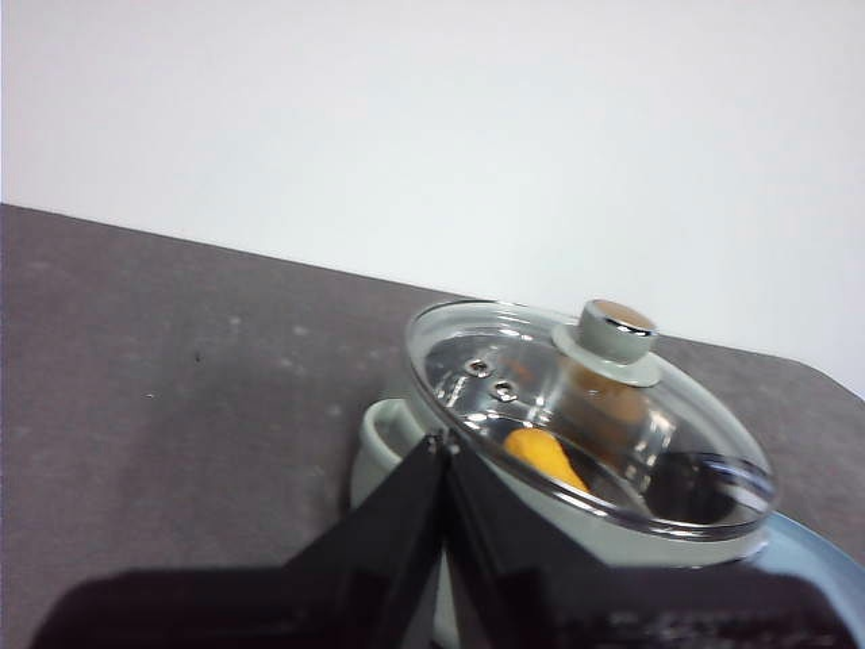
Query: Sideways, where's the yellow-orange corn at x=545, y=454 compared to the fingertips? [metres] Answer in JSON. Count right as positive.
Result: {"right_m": 0.066}
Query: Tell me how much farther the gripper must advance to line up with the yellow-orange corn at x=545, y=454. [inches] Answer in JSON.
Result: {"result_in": 8.9}
